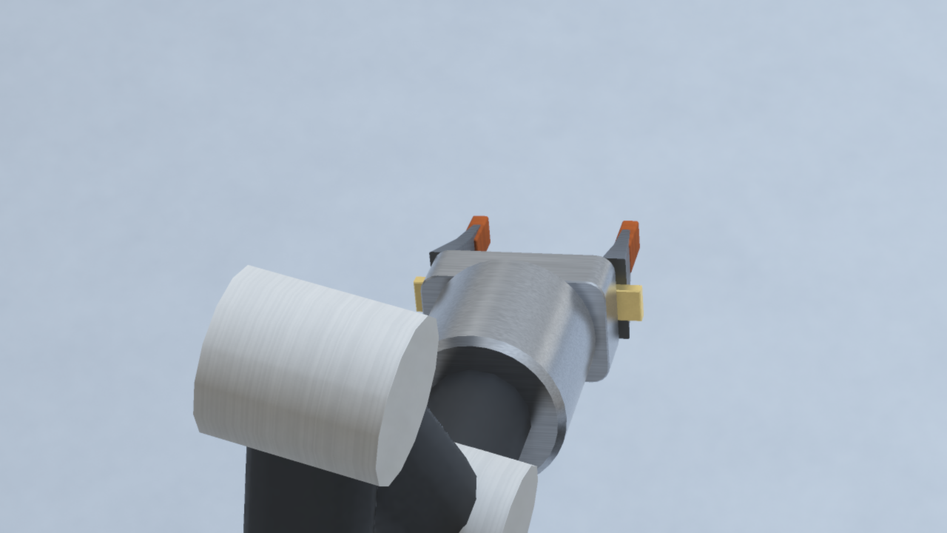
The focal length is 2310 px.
The point at (174,272) lies at roughly 1.54 metres from the camera.
The actual distance between the point at (206,47) and the point at (447,172) is close to 0.22 metres.
The camera's distance to the point at (254,446) comes out to 0.73 metres.
In this photo, of the point at (305,505) and the point at (206,47), the one closer to the camera is the point at (305,505).
The nearer to the camera, of the point at (447,172) and the point at (446,464), is the point at (446,464).
The point at (779,86) has a depth from the camera of 1.68 metres.
